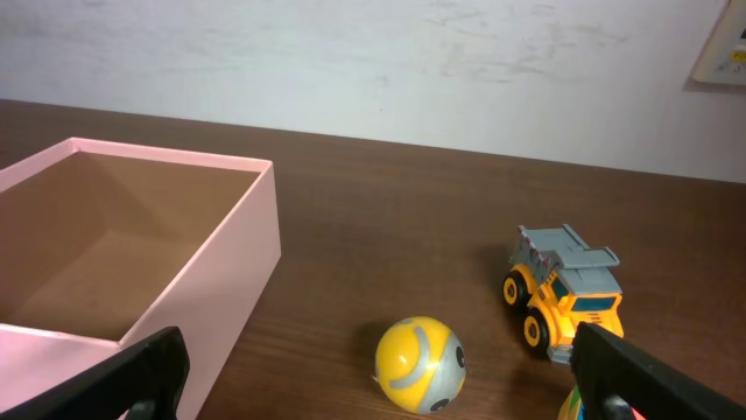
### Which side of the yellow-grey ball, left or right from the camera's view, can a gripper come in from sideways with no risk of bumping the yellow toy truck?
[A] left
[B] right
A

### If I put my fingers on the right side of the yellow toy truck, from the camera's view, are they between the yellow toy truck and the yellow-grey ball?
[A] no
[B] yes
A

